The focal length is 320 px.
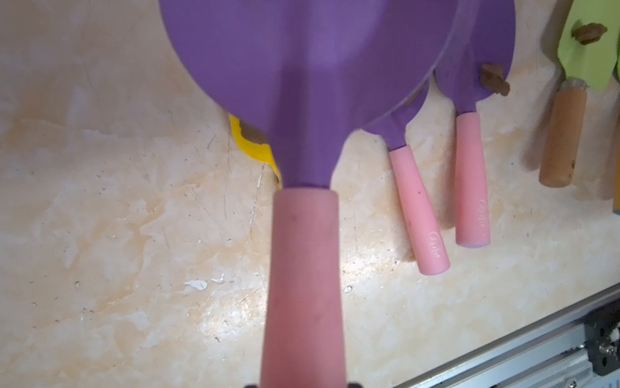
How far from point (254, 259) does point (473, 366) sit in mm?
251

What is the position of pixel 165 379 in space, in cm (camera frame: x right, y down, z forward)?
(-11.9, 14.3, 24.7)

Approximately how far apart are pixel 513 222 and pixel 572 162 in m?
0.066

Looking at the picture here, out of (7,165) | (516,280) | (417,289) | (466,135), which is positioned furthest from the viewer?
(516,280)

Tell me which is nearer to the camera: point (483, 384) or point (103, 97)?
point (103, 97)

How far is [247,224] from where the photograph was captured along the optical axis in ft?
0.822

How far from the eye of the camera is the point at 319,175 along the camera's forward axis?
88 millimetres

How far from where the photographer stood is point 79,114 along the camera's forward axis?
217 millimetres

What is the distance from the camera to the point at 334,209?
85mm

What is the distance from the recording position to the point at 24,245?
215 millimetres

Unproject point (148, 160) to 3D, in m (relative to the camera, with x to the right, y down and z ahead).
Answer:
(-0.117, -0.022, 0.229)

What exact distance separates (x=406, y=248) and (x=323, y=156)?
0.221 m

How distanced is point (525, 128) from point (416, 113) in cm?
11.6

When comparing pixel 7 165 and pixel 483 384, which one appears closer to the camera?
pixel 7 165

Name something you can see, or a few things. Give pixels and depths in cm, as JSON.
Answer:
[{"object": "trowel", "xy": [313, 29], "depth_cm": 9.1}]

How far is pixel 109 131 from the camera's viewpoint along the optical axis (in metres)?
0.222

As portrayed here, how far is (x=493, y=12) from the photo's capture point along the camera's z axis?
272 mm

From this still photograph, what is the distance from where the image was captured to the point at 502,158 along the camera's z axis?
0.984 feet
